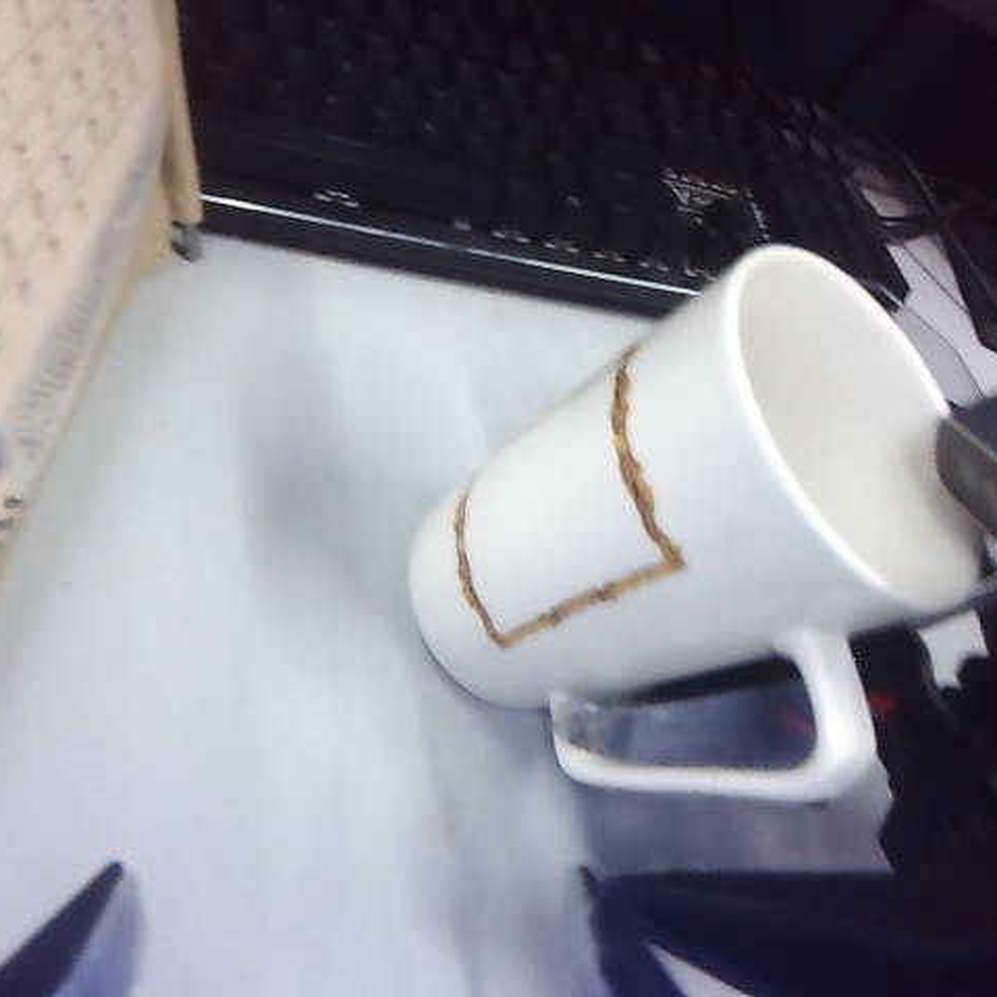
### Is the white cup located at 734,499 less than 2 inches from the gripper's fingertips? True or false?
false

